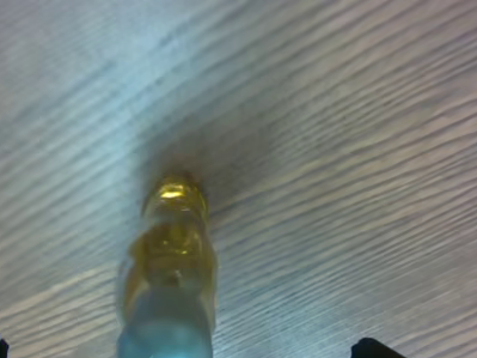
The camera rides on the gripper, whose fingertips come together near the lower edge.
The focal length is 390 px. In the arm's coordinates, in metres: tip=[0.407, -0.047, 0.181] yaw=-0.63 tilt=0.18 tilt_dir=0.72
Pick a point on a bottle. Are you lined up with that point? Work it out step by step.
Bottle: pixel (166, 298)
Where the gripper would land: (184, 278)
Gap right in the picture ≈ -0.006 m
Gap up in the picture ≈ -0.004 m
Picture right, in the arm's axes = (cos(yaw), sin(yaw)) = (cos(-0.63), sin(-0.63)) = (0.808, -0.589)
Picture up, in the arm's axes = (-sin(yaw), cos(yaw)) = (0.589, 0.808)
Move = gap right × picture right + gap up × picture up = -0.006 × (0.808, -0.589) + (-0.004) × (0.589, 0.808) = (-0.007, 0.000) m
Goal = tip + move = (0.407, -0.047) + (-0.007, 0.000) = (0.400, -0.047) m
Length of the move = √((-0.007)² + 0.000²) = 0.007 m
Lined up (within 0.02 m)? 0.007 < 0.02, so yes
